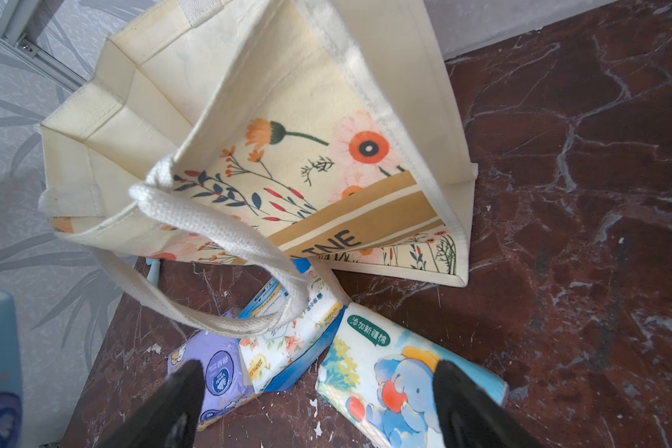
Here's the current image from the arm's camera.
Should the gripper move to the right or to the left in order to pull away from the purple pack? right
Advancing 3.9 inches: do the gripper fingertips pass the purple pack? no
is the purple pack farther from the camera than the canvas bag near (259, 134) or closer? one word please farther
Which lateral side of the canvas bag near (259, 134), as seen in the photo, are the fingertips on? right
